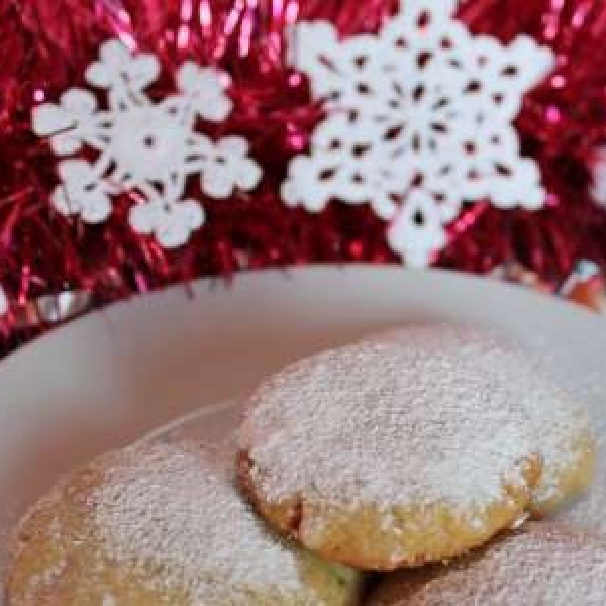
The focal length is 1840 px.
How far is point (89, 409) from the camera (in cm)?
40.8
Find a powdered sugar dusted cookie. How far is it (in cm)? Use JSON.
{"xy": [409, 447], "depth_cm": 36.2}
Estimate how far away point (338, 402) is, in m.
0.37
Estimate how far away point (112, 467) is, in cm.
37.2
